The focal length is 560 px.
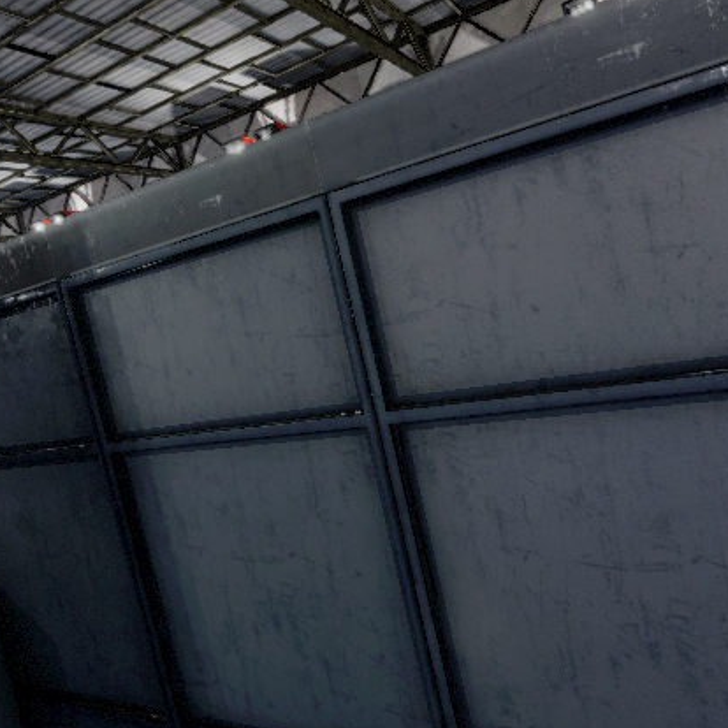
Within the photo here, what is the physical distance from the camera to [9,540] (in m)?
4.61

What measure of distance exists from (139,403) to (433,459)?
1.91m

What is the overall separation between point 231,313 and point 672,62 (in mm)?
2301

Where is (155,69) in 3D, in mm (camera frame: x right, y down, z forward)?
(-4174, -6016, 11596)

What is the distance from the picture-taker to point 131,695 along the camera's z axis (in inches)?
166

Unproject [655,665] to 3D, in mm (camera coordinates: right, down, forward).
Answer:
(1205, 1236, 2283)

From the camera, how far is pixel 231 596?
3.50m

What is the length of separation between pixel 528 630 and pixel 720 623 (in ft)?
2.60

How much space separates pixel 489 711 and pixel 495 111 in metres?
2.71

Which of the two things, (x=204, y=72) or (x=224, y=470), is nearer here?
(x=224, y=470)

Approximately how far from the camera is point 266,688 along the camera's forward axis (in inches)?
138

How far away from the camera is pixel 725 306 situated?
1.87 metres

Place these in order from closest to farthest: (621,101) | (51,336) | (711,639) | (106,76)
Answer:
1. (621,101)
2. (711,639)
3. (51,336)
4. (106,76)

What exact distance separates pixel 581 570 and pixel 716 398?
0.93 metres

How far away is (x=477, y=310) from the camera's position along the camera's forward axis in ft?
7.71

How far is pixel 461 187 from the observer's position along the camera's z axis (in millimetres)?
2268

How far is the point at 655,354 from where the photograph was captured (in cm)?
202

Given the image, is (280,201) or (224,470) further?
(224,470)

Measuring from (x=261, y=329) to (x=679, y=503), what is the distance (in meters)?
2.08

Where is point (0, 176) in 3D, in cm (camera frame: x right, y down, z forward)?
(-992, -525, 1650)

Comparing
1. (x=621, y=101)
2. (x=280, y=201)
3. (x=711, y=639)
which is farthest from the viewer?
(x=280, y=201)

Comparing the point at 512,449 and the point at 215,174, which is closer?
the point at 512,449

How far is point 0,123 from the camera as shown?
1302cm
